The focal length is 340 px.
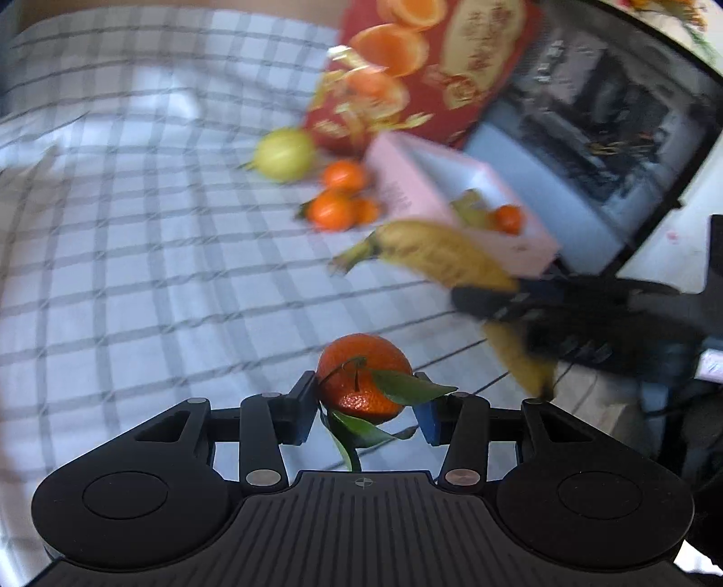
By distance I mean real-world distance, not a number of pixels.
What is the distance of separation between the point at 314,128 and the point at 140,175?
0.24 m

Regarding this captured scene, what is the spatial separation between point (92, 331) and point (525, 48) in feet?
2.02

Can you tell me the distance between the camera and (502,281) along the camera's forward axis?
0.18m

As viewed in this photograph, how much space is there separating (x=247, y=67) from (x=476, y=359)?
437 mm

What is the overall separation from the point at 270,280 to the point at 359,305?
0.239 ft

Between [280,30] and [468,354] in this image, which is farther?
[280,30]

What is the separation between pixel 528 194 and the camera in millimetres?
452

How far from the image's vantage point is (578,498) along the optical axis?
48mm

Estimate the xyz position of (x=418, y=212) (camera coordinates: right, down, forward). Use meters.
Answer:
(0.057, -0.087, 0.333)

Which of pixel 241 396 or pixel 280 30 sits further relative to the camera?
pixel 280 30

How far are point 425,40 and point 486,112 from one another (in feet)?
0.79

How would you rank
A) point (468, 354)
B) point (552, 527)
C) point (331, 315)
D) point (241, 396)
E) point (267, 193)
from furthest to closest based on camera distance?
point (267, 193), point (468, 354), point (331, 315), point (241, 396), point (552, 527)

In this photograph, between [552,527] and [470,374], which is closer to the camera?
[552,527]

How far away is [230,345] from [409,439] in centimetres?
13.2

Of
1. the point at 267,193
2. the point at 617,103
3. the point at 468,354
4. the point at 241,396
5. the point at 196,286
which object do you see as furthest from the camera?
the point at 617,103

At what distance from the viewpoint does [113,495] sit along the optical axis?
4.5cm

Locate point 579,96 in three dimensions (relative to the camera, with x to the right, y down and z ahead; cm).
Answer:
(31.1, -29.0, 34.6)

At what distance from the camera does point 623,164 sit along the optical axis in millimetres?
396

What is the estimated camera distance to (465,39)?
32.8cm

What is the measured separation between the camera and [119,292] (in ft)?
0.63

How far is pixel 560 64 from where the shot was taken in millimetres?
350

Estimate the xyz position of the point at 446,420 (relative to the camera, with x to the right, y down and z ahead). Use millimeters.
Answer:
(26, 37, 97)

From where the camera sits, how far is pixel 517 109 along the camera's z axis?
490 mm
